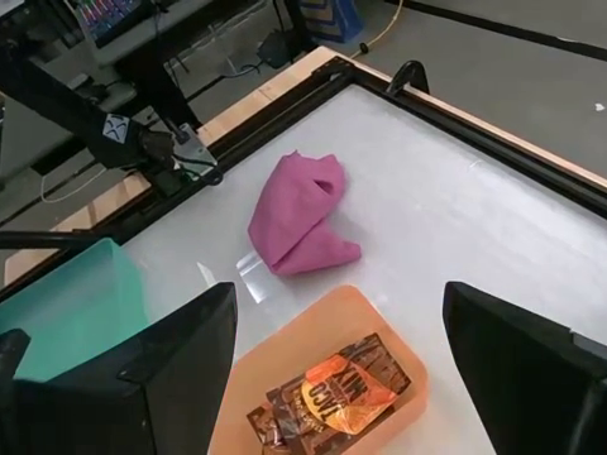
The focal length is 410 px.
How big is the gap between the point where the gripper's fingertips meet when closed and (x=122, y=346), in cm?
5.7

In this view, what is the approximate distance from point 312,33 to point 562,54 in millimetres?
1467

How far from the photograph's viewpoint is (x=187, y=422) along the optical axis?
7.4cm

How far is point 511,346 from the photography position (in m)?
0.077

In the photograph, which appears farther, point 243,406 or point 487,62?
point 487,62

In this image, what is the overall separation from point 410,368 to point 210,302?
29.9cm

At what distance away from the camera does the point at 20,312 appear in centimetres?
58.0

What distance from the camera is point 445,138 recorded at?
1.854ft

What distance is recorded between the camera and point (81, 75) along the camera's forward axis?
39.92 inches

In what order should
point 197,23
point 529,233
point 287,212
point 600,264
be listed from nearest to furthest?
point 600,264
point 529,233
point 287,212
point 197,23

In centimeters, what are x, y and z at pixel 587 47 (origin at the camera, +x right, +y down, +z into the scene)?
(124.8, -79.2, 179.8)

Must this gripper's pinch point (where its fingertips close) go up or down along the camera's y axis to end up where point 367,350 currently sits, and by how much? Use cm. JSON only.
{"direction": "down", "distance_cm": 9.7}

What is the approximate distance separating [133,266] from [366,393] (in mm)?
404

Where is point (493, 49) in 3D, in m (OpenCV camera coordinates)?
(0.939, -0.876, 2.025)

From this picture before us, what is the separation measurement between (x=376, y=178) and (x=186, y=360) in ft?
1.698

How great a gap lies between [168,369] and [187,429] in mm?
17

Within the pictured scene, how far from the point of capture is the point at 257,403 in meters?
0.406

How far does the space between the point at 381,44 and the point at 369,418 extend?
96.97 inches

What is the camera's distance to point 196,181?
69.0 cm

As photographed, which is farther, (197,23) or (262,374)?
(197,23)

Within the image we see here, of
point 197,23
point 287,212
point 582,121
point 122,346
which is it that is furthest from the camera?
point 582,121

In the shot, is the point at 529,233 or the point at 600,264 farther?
the point at 529,233

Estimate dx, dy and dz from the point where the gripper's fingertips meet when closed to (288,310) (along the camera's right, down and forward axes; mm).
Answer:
(-28, 79, 377)

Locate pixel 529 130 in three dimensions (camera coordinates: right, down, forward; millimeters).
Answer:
(905, -388, 1646)

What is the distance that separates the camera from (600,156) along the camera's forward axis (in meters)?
1.455

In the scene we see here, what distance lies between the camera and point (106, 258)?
0.593 m

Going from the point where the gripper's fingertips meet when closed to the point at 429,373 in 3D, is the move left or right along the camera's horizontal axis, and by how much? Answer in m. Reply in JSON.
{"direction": "right", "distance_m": 0.107}
